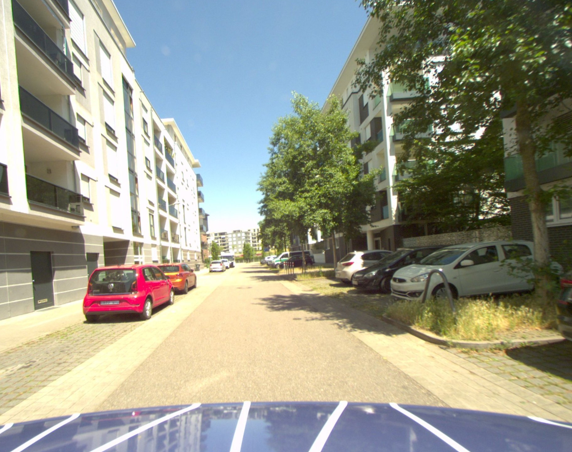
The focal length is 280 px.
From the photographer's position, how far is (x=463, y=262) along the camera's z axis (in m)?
7.56

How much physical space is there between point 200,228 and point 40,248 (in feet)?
121

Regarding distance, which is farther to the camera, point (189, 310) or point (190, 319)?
point (189, 310)

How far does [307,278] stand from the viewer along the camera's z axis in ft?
56.4

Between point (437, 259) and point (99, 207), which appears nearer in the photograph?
point (437, 259)

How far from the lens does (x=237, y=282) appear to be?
1841cm

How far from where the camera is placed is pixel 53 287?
379 inches

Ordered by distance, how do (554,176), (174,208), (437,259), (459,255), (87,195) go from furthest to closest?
(174,208) → (87,195) → (554,176) → (437,259) → (459,255)

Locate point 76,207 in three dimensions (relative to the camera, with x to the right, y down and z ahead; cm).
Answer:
(-957, -89, 1196)

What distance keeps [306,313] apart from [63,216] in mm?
9694

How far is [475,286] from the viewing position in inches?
291

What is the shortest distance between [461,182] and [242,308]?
12.6 metres

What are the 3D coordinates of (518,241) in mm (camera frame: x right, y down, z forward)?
(8837, 704, 12433)

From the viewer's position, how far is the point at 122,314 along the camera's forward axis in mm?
6295

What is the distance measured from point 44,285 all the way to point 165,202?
1791 centimetres

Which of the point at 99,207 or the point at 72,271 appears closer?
the point at 72,271

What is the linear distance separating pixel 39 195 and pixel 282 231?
59.6 ft

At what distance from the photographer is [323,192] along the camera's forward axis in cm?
1694

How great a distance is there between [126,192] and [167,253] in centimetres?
1040

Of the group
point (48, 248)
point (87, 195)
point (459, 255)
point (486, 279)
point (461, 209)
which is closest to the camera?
point (486, 279)

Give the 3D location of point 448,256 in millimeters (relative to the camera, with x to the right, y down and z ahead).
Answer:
(4382, 892, 8523)

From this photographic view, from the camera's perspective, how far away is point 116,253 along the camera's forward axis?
16928 millimetres

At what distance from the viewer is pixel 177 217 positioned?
3061 cm
